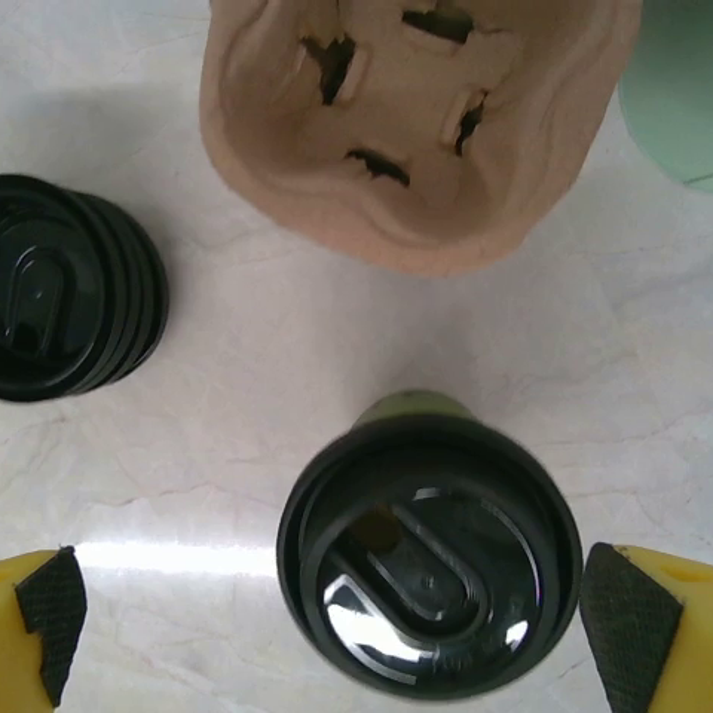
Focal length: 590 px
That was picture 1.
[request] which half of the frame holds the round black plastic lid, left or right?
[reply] Left.
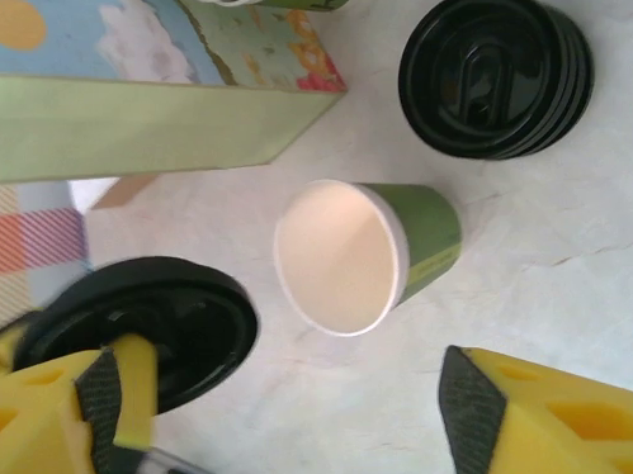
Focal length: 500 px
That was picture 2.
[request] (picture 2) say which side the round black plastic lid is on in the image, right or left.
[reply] Left.
